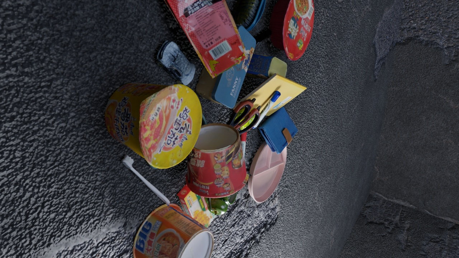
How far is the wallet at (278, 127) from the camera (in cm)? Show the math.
Edge pixels: (269, 116), (288, 144)
True size ≈ 10.6 cm
Size in pixels = √((288 - 269)² + (144 - 116)²) = 34 px
Focal length ≈ 330 px
Depth = focal length · true size / size in pixels = 330 · 10.6 / 34 = 102.9 cm
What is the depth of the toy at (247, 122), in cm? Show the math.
Edge pixels: (242, 108), (242, 129)
True size ≈ 5.6 cm
Size in pixels = 129 - 108 = 21 px
Depth = focal length · true size / size in pixels = 330 · 5.6 / 21 = 88.0 cm
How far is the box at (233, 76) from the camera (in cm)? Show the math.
Edge pixels: (241, 26), (213, 102)
True size ≈ 17.9 cm
Size in pixels = √((241 - 213)² + (102 - 26)²) = 81 px
Depth = focal length · true size / size in pixels = 330 · 17.9 / 81 = 72.9 cm
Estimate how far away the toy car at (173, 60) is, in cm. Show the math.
Edge pixels: (161, 45), (192, 80)
True size ≈ 8.8 cm
Size in pixels = √((192 - 161)² + (80 - 45)²) = 47 px
Depth = focal length · true size / size in pixels = 330 · 8.8 / 47 = 61.8 cm
